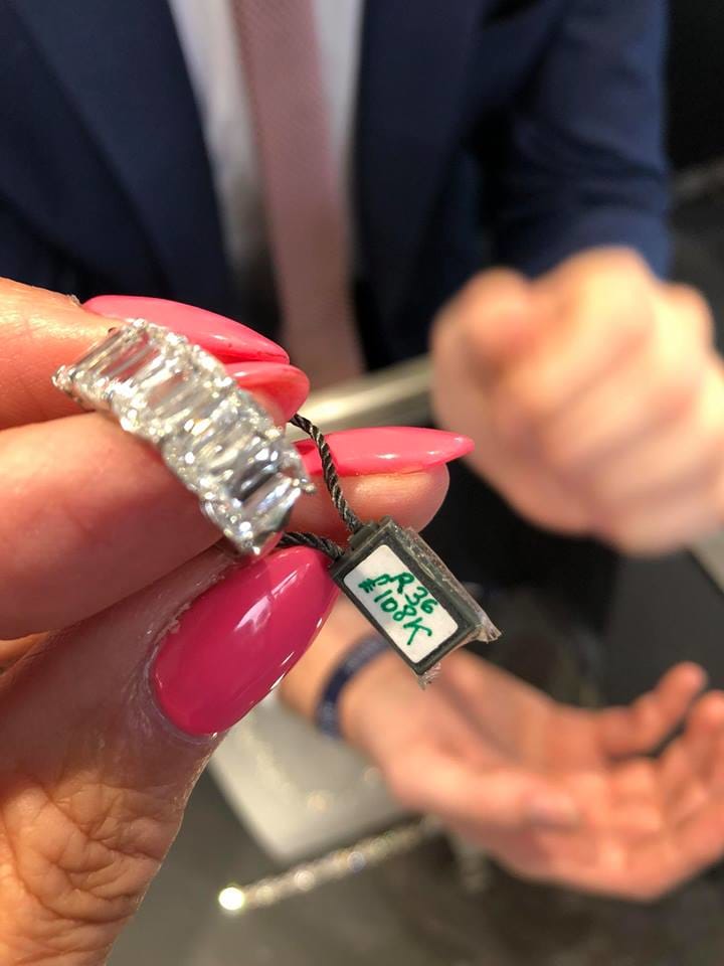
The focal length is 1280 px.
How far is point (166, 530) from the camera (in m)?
0.096
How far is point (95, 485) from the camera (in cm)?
9.3
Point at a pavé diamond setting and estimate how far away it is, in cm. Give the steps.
Pixel: (194, 426)
Edge pixels: (102, 341), (289, 514)
Span in pixels = sqrt((289 - 102)**2 + (514 - 341)**2) = 255 px
Actual span ~ 1.9 cm
Distance = focal length * actual span / span in pixels = 1280 * 1.9 / 255 = 9.5 cm
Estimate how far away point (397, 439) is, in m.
0.112
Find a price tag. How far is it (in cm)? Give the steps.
Pixel: (410, 596)
Edge pixels: (352, 539), (461, 646)
Span in pixels = sqrt((461 - 352)**2 + (646 - 539)**2) = 153 px
Actual span ~ 1.3 cm
Distance = focal length * actual span / span in pixels = 1280 * 1.3 / 153 = 10.9 cm
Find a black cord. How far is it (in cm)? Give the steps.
Pixel: (333, 492)
Edge pixels: (318, 427), (333, 559)
Span in pixels = sqrt((333 - 318)**2 + (559 - 427)**2) = 133 px
Actual span ~ 1.1 cm
Distance = focal length * actual span / span in pixels = 1280 * 1.1 / 133 = 10.6 cm
